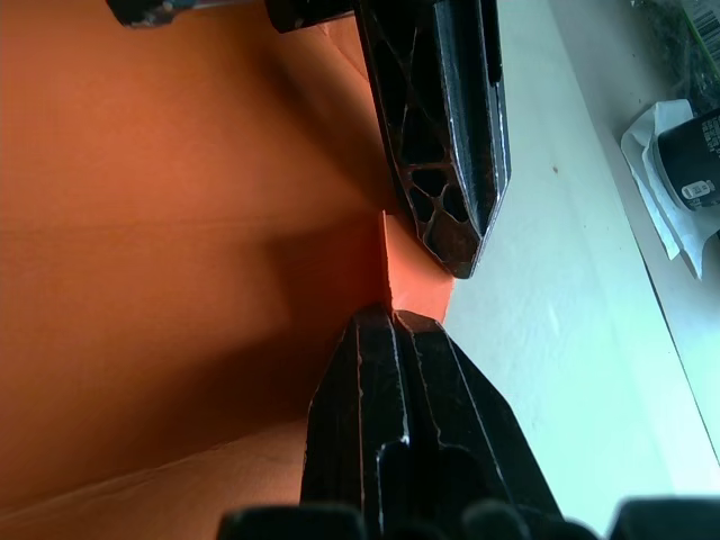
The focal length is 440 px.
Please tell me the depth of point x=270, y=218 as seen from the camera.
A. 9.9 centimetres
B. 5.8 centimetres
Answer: A
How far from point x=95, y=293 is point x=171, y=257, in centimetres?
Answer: 1.5 centimetres
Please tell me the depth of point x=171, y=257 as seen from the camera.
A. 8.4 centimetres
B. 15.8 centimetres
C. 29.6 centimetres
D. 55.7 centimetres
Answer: A
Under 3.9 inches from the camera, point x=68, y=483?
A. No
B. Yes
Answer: B
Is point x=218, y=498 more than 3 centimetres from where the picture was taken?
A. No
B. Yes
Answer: B
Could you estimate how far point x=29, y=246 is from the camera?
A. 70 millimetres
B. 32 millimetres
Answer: A
